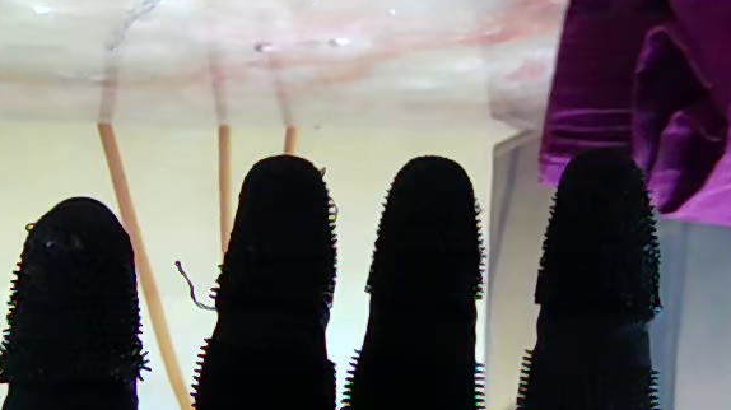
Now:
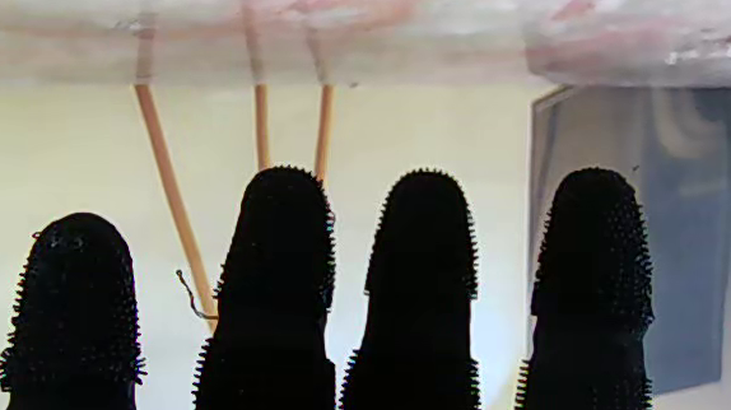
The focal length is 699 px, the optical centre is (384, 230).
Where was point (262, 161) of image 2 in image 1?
[225, 189]
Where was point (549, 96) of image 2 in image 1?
[510, 140]
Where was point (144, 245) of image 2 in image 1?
hidden
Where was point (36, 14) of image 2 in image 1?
out of view
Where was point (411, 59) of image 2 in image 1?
[373, 107]
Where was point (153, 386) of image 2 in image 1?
out of view
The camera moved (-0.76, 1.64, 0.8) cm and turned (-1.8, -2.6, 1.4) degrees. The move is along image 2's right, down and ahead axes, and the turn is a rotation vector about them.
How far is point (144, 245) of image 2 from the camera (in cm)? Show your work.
In image 1: hidden, so can't triangulate
Depth ≈ 54.8 cm
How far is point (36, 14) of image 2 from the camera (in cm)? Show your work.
In image 1: out of view, so can't triangulate
Depth ≈ 31.7 cm
